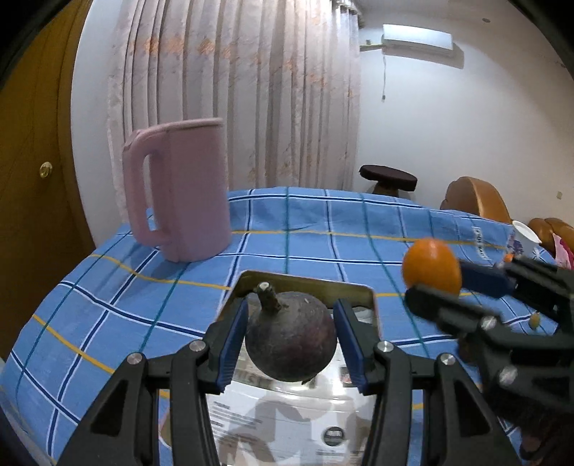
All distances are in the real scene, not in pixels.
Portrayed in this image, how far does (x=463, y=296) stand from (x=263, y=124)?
1.294m

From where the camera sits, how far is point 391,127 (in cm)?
210.3

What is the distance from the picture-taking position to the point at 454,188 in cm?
154.8

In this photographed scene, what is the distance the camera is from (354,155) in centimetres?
239.5

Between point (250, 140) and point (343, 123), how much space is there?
4.379 ft

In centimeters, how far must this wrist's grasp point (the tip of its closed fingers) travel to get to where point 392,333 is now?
16.4

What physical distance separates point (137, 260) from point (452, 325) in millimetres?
392

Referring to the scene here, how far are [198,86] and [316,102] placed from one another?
1.096 m

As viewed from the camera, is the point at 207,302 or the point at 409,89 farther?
the point at 409,89

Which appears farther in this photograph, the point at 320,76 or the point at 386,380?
the point at 320,76

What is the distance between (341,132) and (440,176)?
1272 mm

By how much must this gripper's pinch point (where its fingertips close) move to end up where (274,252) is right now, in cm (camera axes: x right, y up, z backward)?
(-2.3, 2.5, -22.6)

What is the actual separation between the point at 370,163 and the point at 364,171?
0.573m

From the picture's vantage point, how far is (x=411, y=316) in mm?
240

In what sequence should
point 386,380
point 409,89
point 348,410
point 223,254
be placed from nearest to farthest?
point 386,380
point 348,410
point 223,254
point 409,89

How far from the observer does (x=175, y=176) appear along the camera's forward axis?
26.2cm

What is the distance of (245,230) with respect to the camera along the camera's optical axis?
41.8 centimetres

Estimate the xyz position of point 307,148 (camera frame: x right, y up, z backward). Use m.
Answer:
(0.144, 0.775, -1.610)

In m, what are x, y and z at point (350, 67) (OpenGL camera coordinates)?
(0.652, 1.906, -1.699)

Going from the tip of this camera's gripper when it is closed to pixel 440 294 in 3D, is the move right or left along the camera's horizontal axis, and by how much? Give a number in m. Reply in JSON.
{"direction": "right", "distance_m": 0.073}

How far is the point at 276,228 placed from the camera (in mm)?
419

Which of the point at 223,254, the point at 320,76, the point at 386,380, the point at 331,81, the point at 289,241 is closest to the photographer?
the point at 386,380

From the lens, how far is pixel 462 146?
171.0 centimetres

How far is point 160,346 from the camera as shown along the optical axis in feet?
0.620

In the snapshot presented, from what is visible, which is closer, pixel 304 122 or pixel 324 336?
pixel 324 336

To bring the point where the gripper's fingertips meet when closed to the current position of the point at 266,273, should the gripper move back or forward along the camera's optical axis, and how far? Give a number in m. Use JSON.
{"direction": "forward", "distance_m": 0.114}

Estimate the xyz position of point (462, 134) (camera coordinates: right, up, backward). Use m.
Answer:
(1.945, 1.256, -1.643)
